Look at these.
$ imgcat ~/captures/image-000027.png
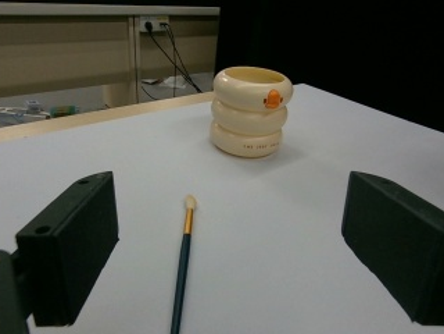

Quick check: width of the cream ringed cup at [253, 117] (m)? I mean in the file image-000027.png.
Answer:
Best guess: 0.099 m.
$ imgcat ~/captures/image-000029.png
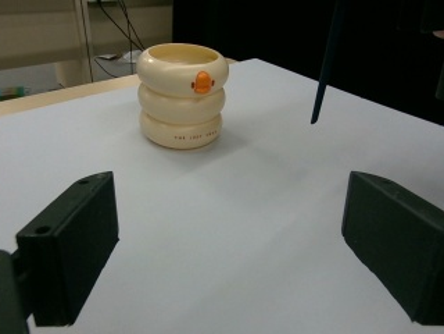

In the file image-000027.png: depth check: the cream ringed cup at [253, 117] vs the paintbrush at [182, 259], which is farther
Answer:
I think the cream ringed cup.
